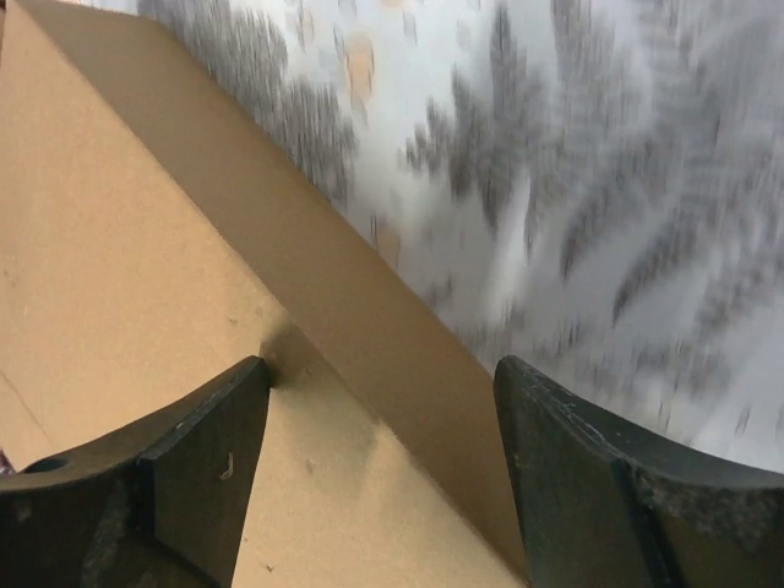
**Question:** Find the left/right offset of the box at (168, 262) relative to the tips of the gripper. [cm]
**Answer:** The left/right gap between the gripper fingers and the box at (168, 262) measures 6.4 cm to the left.

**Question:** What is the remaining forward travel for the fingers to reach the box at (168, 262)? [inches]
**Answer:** Along where the gripper points, the separation between its tips and the box at (168, 262) is 1.1 in.

